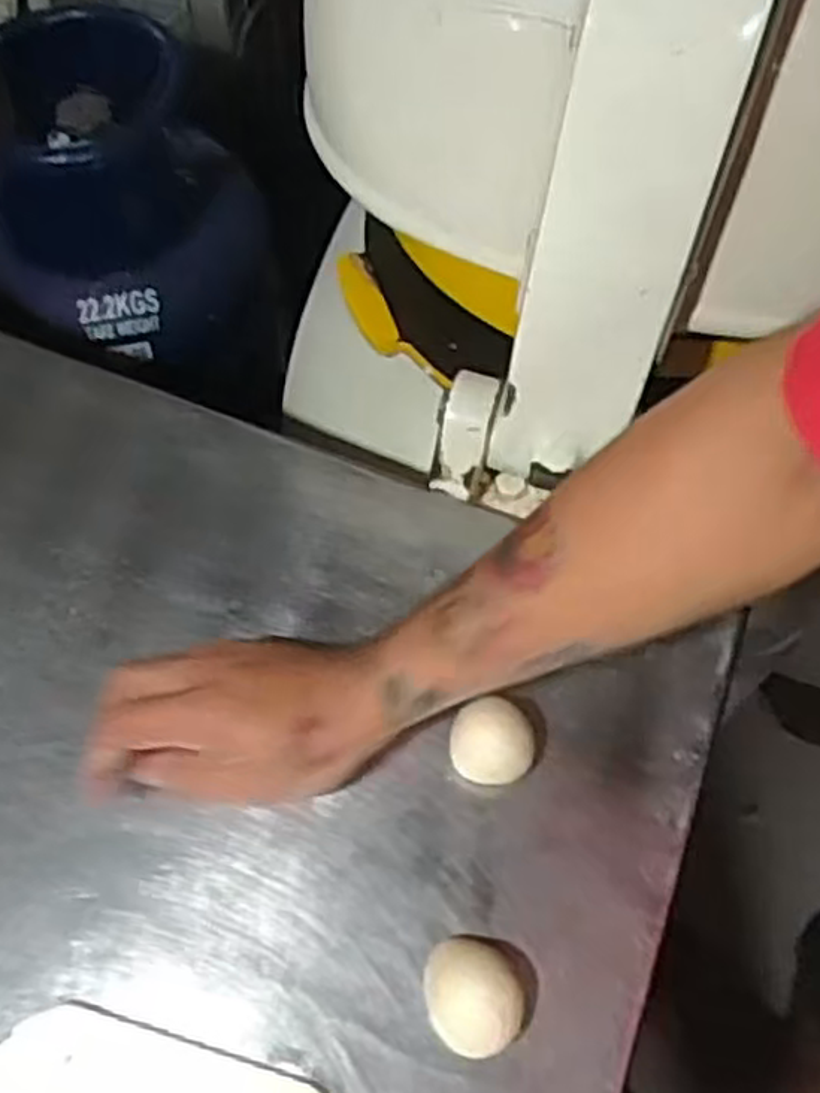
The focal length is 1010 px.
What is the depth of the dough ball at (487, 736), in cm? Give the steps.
Opposite edges: (492, 696), (492, 788)
True size ≈ 4.8 cm
Apparent size = 788 - 696 = 92 px
Distance from the camera = focal length * true size / apparent size = 1010 * 4.8 / 92 = 52.7 cm
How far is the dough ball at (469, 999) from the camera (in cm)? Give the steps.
Opposite edges: (475, 937), (475, 1061)
True size ≈ 5.7 cm
Apparent size = 1061 - 937 = 124 px
Distance from the camera = focal length * true size / apparent size = 1010 * 5.7 / 124 = 46.4 cm
